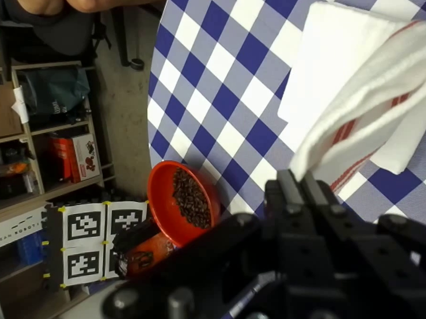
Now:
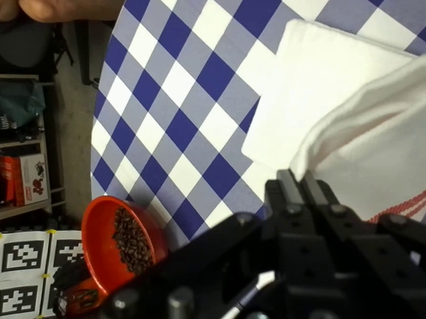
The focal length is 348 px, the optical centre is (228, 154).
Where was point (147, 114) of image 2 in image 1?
[195, 90]
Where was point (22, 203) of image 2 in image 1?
[78, 179]
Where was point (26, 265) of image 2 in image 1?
[88, 234]
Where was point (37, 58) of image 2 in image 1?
[83, 45]
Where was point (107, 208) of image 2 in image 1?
[167, 171]
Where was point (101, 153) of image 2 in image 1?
[157, 127]
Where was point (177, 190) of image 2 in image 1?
[224, 152]
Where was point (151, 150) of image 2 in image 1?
[200, 121]
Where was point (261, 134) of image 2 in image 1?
[293, 101]
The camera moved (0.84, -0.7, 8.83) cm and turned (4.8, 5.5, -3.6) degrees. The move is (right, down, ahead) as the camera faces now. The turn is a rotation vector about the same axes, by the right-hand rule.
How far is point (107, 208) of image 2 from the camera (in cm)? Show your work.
Same point in image 1: (167, 171)
Lens distortion: small
Corrected for the turn = (167, 171) rotated by (-4.8, -5.5, 3.6) degrees = (129, 196)
Shift in x = 129 - 107 = 22 px
Pixels from centre = 129 - 228 = -99 px
Depth = (focal length * move right - pixels from centre * move ahead) / shift = (348 * 0.84 - (-99) * 8.83) / 22 = (292.32 - (-874.17)) / 22 = 1166.49 / 22 = 53.0 cm
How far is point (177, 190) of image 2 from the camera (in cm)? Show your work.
Same point in image 1: (224, 152)
Lens distortion: small
Corrected for the turn = (224, 152) rotated by (-4.8, -5.5, 3.6) degrees = (190, 180)
Shift in x = 190 - 177 = 13 px
Pixels from centre = 190 - 228 = -38 px
Depth = (focal length * move right - pixels from centre * move ahead) / shift = (348 * 0.84 - (-38) * 8.83) / 13 = (292.32 - (-335.54)) / 13 = 627.86 / 13 = 48.3 cm
